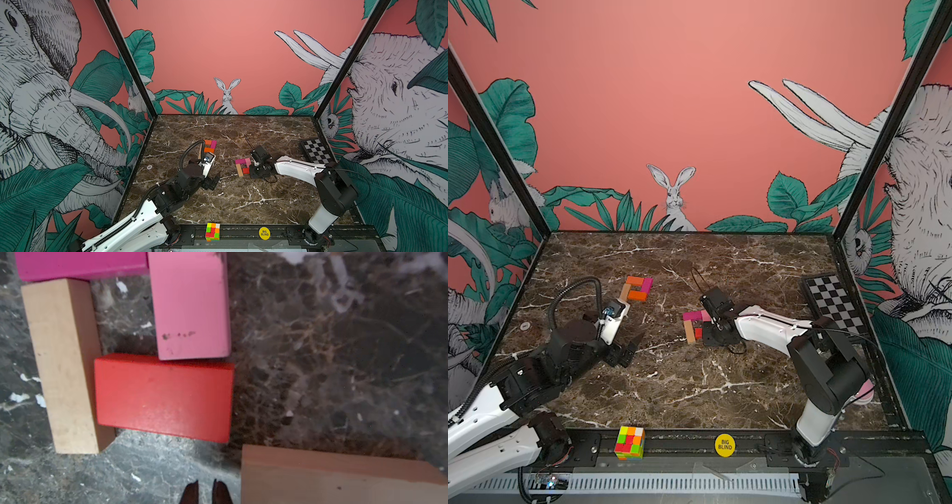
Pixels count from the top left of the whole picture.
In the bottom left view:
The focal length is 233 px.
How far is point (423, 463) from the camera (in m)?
0.094
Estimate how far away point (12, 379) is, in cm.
13.1
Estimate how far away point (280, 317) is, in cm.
9.7
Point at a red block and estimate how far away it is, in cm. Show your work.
Position in the image: (164, 397)
Opposite edges: (95, 391), (231, 403)
Size in pixels = sqrt((231 - 95)^2 + (403 - 391)^2) = 137 px
True size ≈ 6.0 cm
Depth = focal length * true size / size in pixels = 233 * 6.0 / 137 = 10.2 cm
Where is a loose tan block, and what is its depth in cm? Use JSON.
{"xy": [344, 493], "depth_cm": 9.1}
